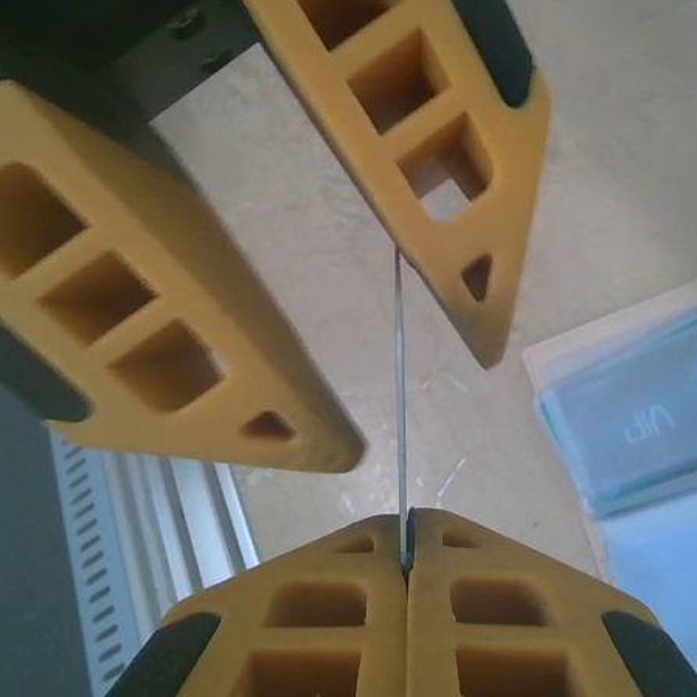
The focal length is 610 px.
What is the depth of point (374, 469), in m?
0.320
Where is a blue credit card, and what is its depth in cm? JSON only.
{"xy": [693, 398], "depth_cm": 26.2}
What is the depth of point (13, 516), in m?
0.419
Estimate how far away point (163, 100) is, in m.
0.120
